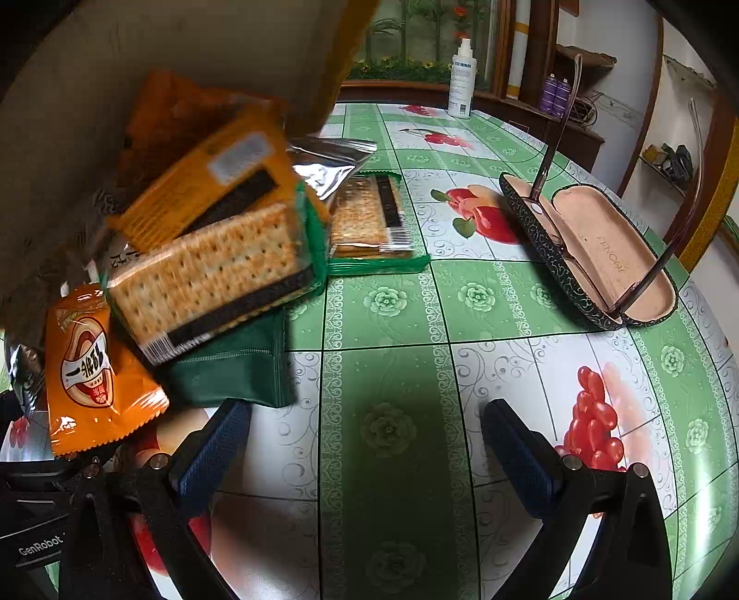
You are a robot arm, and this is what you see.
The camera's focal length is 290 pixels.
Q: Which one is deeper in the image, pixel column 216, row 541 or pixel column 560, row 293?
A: Pixel column 560, row 293 is the more distant one.
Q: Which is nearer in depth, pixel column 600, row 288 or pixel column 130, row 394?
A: Pixel column 130, row 394 sits closer.
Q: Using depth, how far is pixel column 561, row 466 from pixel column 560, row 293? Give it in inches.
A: 5.2 in or so.
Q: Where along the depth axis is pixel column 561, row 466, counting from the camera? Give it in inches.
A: I'd estimate 2.3 in.
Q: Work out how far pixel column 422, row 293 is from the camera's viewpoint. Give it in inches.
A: Somewhere near 6.1 in.
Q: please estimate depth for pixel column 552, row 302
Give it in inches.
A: Somewhere near 5.9 in.
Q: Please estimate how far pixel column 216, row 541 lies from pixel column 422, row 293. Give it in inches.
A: Straight line: 6.3 in.
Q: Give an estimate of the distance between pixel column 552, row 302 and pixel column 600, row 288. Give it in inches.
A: Somewhere around 1.9 in.
